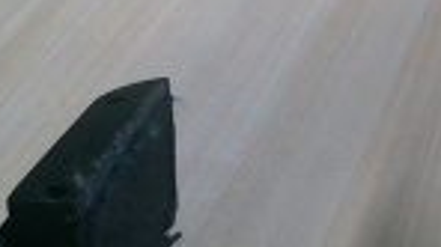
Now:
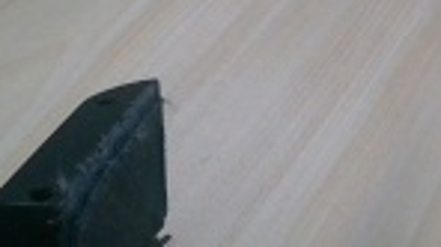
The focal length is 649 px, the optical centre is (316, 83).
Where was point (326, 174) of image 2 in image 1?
[221, 192]
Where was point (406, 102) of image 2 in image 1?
[310, 100]
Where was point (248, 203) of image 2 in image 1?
hidden
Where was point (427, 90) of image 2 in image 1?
[333, 84]
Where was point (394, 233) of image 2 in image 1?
out of view
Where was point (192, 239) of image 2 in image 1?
out of view
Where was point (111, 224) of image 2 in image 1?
on the gripper
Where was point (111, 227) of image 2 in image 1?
on the gripper
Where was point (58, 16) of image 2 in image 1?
out of view
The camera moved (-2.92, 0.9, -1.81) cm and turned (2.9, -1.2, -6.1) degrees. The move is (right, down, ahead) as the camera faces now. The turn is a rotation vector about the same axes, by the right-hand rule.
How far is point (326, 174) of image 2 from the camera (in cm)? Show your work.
Same point in image 1: (221, 192)
Lens distortion: small
Without the rotation = (221, 192) rotated by (-2.9, 1.2, 6.1) degrees = (221, 216)
Shift in x = 221 − 326 = -105 px
Pixels from centre = 221 − 316 = -95 px
Depth = (focal length × move right − pixels from centre × move ahead) / shift = (649 × (-2.92) − (-95) × (-1.81)) / (-105) = (-1895.08 − 171.95) / (-105) = -2067.03 / (-105) = 19.7 cm
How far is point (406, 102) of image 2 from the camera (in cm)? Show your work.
Same point in image 1: (310, 100)
Lens distortion: small
Without the rotation = (310, 100) rotated by (-2.9, 1.2, 6.1) degrees = (320, 133)
Shift in x = 320 − 406 = -86 px
Pixels from centre = 320 − 316 = 4 px
Depth = (focal length × move right − pixels from centre × move ahead) / shift = (649 × (-2.92) − 4 × (-1.81)) / (-86) = (-1895.08 − (-7.24)) / (-86) = -1887.84 / (-86) = 22.0 cm
